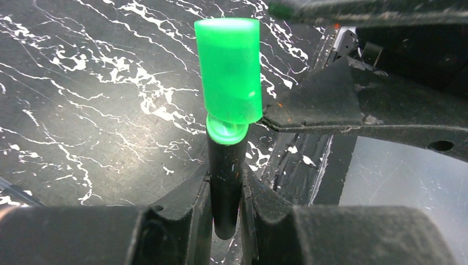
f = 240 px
Estimate the physical length of the green cap from the picture. Measure in centimetres. No need to be exact.
Roughly 4cm
From where this photo was taken, how far away is the green cap? Measure in centimetres. No need to be exact.
Roughly 7cm
Looking at the green cap, how wide is it? Measure in centimetres. No need to be exact.
Roughly 2cm
